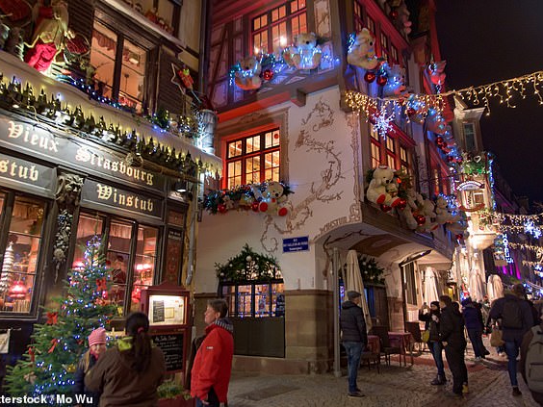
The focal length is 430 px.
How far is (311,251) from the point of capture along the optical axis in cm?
1240

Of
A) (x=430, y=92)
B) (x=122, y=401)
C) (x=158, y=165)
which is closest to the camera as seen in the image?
(x=122, y=401)

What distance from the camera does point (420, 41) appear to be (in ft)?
62.0

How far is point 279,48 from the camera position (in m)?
14.2

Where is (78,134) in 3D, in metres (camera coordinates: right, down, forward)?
(-3.54, -1.27, 7.91)

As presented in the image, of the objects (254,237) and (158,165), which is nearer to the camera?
(158,165)

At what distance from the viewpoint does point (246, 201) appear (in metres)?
13.3

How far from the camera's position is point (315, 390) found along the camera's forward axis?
925cm

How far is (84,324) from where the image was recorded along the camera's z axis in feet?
19.9

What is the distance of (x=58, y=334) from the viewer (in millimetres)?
5924

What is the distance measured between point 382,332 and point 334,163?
4.96 m

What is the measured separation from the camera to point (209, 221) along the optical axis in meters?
14.7

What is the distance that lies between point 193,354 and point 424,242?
11988 millimetres

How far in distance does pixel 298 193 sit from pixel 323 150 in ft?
4.80

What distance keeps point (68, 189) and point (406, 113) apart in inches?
462

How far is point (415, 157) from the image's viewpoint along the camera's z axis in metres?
16.9

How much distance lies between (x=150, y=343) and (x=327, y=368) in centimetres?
915

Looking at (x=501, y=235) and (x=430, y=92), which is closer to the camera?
(x=430, y=92)

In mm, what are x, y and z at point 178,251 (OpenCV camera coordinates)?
(-2032, 1052, 9469)

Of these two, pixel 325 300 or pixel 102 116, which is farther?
pixel 325 300

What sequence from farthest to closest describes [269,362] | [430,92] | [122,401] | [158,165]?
[430,92] > [269,362] > [158,165] > [122,401]

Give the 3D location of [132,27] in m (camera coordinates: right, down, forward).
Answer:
(-3.07, -3.89, 9.55)

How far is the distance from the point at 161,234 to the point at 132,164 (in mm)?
1597
